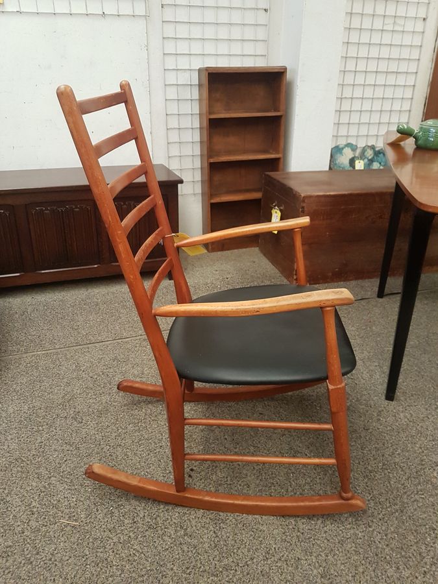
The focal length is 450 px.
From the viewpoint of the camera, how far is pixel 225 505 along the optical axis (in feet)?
3.70

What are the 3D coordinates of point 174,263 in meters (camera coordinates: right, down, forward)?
(-0.13, -0.08, 1.30)

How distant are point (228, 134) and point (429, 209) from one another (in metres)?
1.82

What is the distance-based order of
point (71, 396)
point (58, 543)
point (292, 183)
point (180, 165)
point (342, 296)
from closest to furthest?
point (342, 296) < point (58, 543) < point (71, 396) < point (292, 183) < point (180, 165)

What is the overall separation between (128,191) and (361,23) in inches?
71.5

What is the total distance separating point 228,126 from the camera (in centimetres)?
269

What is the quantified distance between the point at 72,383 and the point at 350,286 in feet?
4.74

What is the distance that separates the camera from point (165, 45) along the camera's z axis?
2510 millimetres

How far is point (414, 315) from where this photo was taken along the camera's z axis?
6.79 feet

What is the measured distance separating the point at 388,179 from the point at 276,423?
1.81 meters

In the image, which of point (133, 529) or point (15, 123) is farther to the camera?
point (15, 123)

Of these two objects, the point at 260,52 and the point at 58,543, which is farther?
the point at 260,52

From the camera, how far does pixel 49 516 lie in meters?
1.14

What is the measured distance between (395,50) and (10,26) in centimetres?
226

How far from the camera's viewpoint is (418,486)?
3.99 ft

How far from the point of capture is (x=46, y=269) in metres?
2.29

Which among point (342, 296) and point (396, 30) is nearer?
point (342, 296)

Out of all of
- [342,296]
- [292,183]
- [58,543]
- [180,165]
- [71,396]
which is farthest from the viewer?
[180,165]

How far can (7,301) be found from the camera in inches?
87.7

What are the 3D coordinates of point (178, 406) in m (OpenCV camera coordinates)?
(-0.09, 0.26, 1.04)

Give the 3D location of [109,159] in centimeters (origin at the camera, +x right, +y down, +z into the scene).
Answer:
(-65, -78, 265)

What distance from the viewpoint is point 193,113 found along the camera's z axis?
2680 millimetres

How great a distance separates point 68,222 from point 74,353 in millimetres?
738
